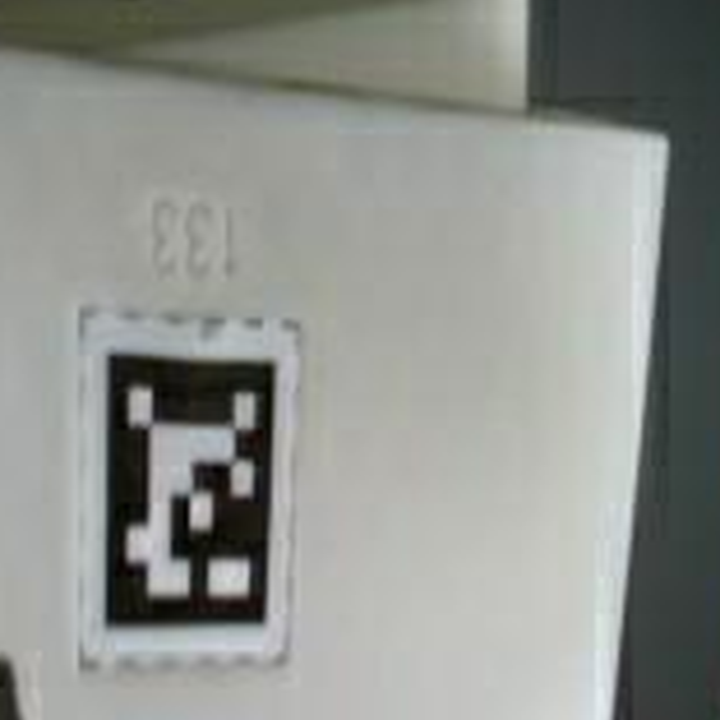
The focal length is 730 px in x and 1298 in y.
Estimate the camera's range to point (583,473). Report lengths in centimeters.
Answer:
Somewhere near 10.4 cm.
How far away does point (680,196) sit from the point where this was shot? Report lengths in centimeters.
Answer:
It's roughly 28.4 cm from the lens.
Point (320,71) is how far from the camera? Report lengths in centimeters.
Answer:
About 11.3 cm.
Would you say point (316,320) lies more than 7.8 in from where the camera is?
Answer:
no
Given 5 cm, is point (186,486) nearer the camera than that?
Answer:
no
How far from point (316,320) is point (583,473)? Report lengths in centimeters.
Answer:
~4.1 cm
